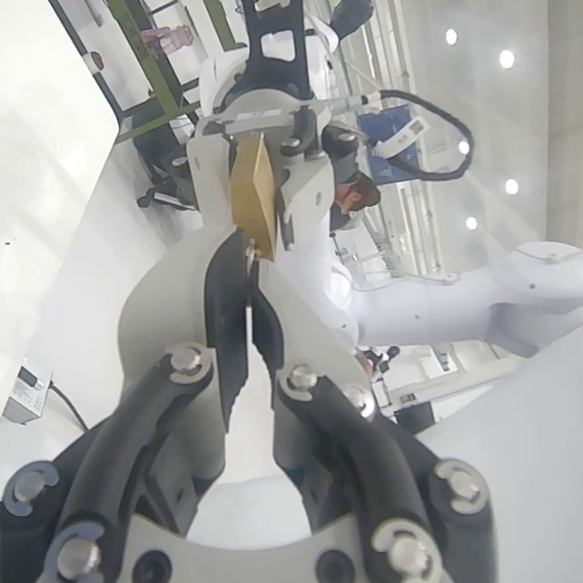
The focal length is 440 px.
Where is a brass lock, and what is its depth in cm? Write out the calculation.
Pixel: (254, 196)
Endpoints: (252, 137), (252, 248)
Span in pixels = 248 - 137 = 111 px
Actual span ~ 3.8 cm
Distance from the camera = focal length * actual span / span in pixels = 440 * 3.8 / 111 = 15.1 cm
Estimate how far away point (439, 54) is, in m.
4.791
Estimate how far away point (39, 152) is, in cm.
41.8
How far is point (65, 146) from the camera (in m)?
0.473
